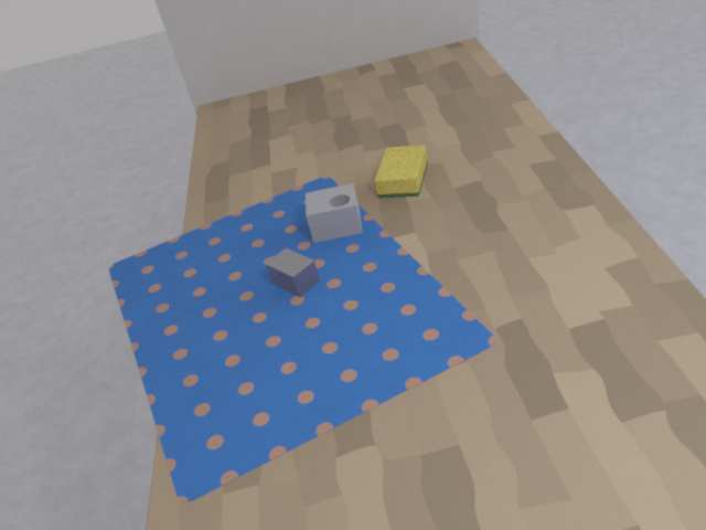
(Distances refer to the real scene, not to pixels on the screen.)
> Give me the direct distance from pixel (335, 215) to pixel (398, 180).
about 13.2 centimeters
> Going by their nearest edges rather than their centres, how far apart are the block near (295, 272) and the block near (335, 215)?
about 6.5 centimeters
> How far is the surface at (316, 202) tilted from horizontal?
about 0 deg
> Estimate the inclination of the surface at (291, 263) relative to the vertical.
about 90 deg
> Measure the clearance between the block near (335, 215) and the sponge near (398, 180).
about 4.2 centimeters
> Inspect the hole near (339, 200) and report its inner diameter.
about 3.3 centimeters
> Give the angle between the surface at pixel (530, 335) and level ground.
about 0 deg
